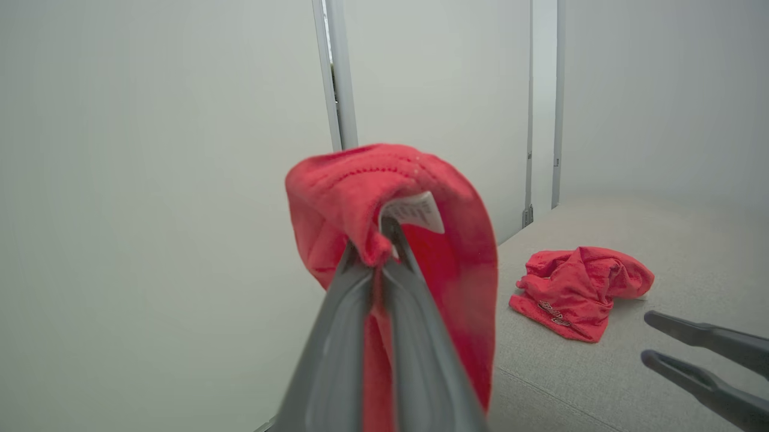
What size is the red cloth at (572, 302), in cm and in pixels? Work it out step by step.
True span ~ 15.0 cm
Endpoints: (556, 332), (603, 248)
Span in pixels = sqrt((603 - 556)**2 + (332 - 248)**2) = 96 px
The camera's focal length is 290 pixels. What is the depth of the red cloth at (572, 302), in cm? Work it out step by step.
Depth = focal length * true span / span in pixels = 290 * 15.0 / 96 = 45.3 cm
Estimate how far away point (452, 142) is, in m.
1.011
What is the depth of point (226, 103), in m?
0.523
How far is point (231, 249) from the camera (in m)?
0.561
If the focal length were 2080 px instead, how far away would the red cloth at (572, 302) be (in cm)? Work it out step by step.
Depth = focal length * true span / span in pixels = 2080 * 15.0 / 96 = 325.0 cm
